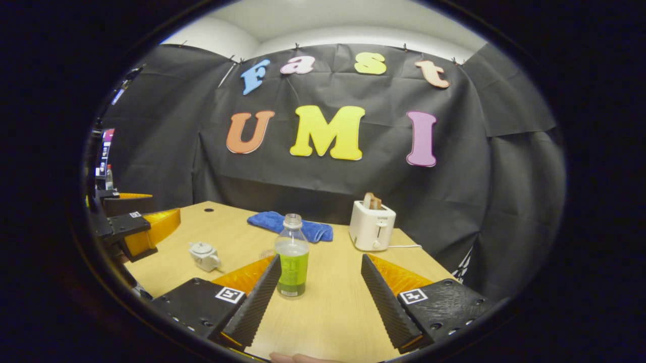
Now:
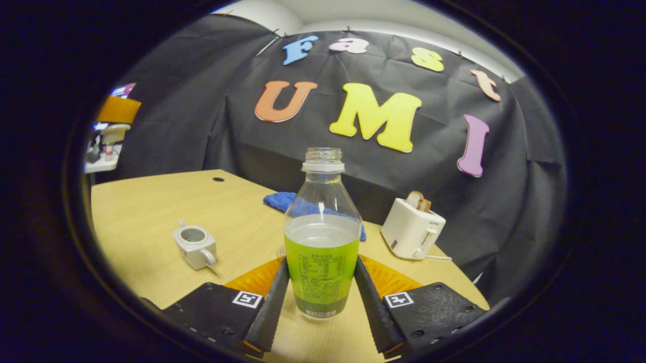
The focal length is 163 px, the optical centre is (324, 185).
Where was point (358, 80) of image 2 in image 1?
[307, 101]
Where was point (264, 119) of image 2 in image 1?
[236, 151]
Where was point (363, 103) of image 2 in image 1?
[314, 124]
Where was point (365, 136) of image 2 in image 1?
[320, 153]
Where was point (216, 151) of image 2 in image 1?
[201, 185]
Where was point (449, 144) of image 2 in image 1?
[396, 143]
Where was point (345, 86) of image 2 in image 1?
[297, 111]
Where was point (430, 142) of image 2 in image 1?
[378, 146]
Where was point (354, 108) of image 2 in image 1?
[307, 129]
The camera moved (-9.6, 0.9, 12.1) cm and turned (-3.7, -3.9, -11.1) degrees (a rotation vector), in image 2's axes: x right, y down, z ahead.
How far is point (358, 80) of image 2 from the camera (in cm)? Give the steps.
In image 1: (307, 101)
Lens distortion: too large to triangulate
Estimated depth ≈ 57.6 cm
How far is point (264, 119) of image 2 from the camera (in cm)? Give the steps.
In image 1: (236, 151)
Lens distortion: too large to triangulate
Estimated depth ≈ 71.9 cm
